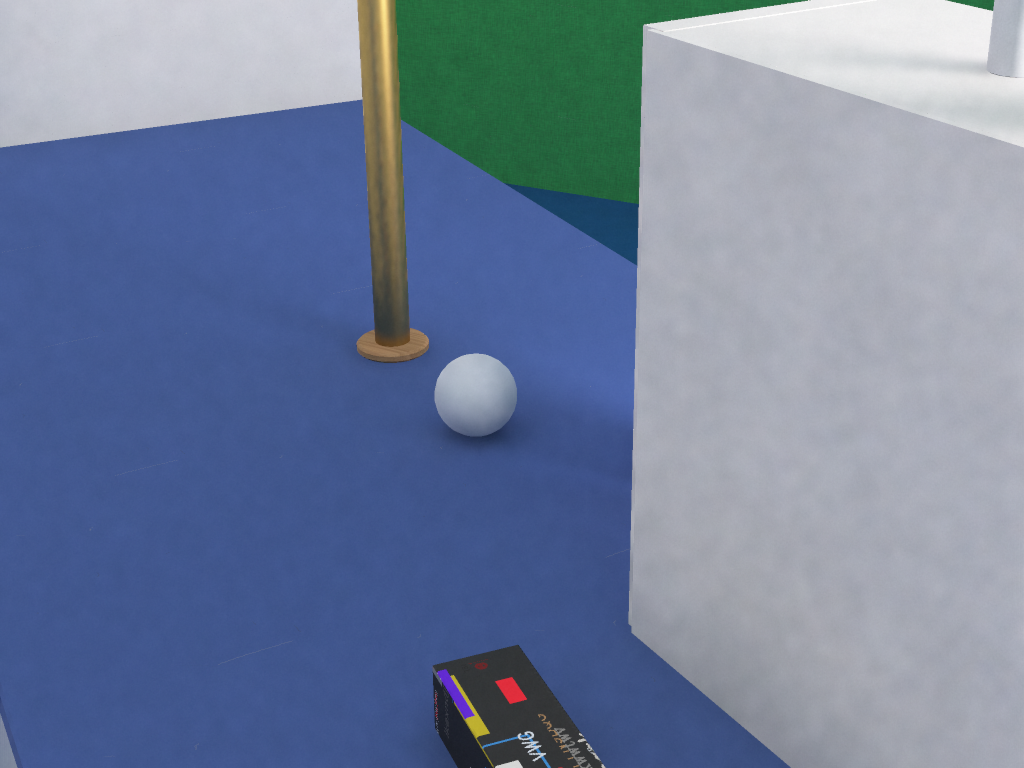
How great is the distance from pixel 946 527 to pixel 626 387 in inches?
20.97

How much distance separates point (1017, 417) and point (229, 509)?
0.55 meters

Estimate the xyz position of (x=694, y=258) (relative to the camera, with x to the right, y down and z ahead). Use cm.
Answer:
(8.5, -5.8, 71.8)

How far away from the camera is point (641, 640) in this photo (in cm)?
84.2

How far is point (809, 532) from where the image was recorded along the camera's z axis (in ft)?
2.26

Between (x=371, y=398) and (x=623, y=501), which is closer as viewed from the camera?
(x=623, y=501)

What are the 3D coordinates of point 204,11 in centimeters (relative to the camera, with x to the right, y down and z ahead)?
(-35.0, -42.4, 175.9)

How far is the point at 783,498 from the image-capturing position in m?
0.70

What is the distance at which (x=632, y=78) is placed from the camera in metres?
4.11

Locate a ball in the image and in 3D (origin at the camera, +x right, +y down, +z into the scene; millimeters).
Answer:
(475, 395), at (-24, 8, 1031)

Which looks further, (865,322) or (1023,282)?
(865,322)

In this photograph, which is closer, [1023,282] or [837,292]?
[1023,282]

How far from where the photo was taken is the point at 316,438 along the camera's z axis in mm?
1065

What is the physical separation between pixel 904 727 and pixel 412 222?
2.960 feet

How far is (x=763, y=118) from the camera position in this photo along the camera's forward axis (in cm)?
65.2

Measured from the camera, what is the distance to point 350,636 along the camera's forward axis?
0.85 metres

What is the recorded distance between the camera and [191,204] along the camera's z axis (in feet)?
5.01

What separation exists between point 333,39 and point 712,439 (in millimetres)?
1224
